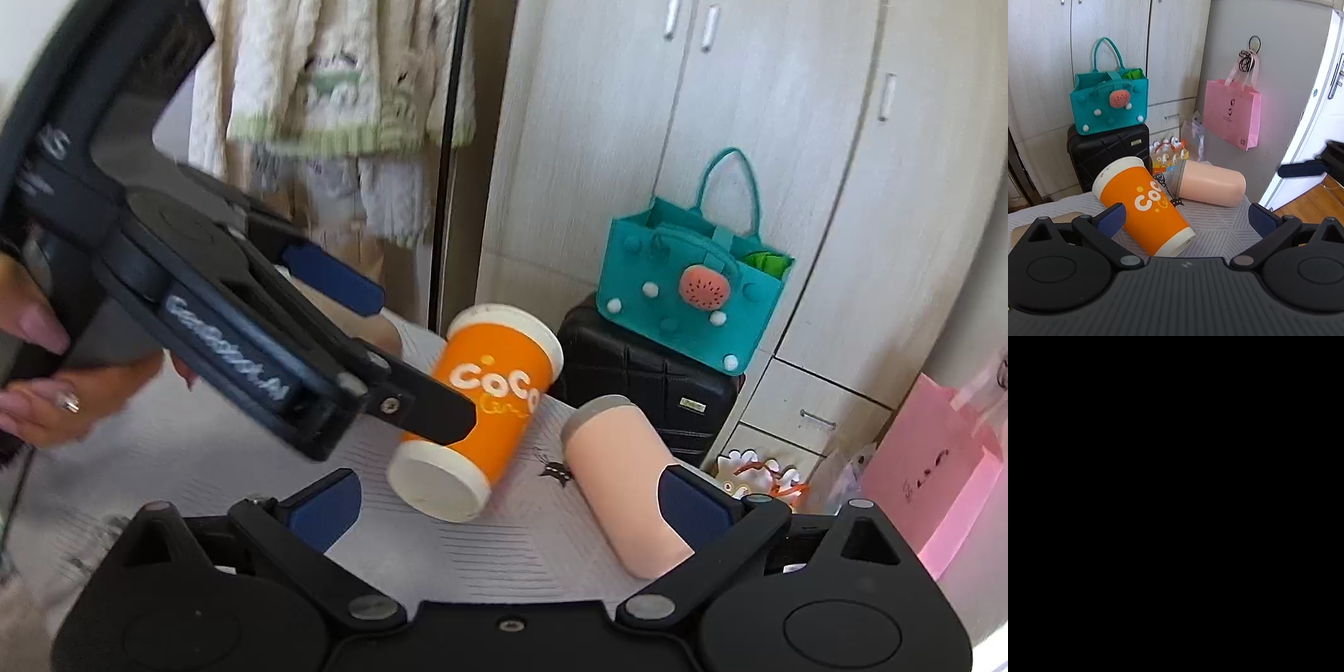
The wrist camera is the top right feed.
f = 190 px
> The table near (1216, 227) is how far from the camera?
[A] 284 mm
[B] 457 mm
[A]
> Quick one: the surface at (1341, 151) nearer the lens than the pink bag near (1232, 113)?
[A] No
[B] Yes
[B]
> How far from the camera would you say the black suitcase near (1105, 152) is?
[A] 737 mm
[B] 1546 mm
[A]
